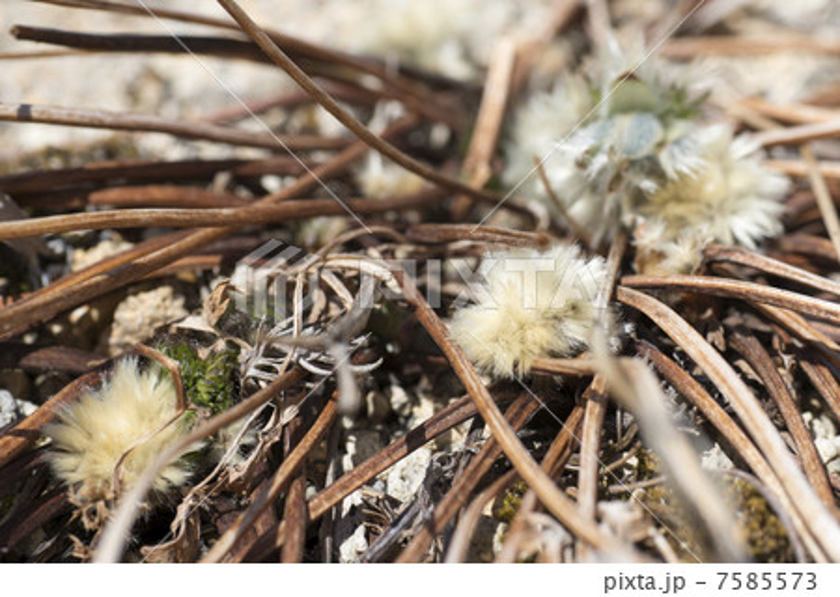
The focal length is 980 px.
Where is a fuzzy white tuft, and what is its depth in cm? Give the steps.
Pixel: (531, 308)
Endpoints: (465, 351), (603, 262)
Size in pixels = sqrt((603 - 465)**2 + (351 - 262)**2) = 164 px
Actual size ~ 1.2 cm
Distance = focal length * actual size / size in pixels = 980 * 1.2 / 164 = 7.2 cm
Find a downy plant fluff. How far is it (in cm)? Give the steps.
Pixel: (643, 161)
Endpoints: (523, 109), (777, 221)
Size in pixels = sqrt((777 - 523)**2 + (221 - 109)**2) = 278 px
Actual size ~ 2.3 cm
Distance = focal length * actual size / size in pixels = 980 * 2.3 / 278 = 8.1 cm
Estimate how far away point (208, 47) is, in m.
0.083
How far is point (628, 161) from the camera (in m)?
0.079
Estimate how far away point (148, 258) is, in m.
0.073
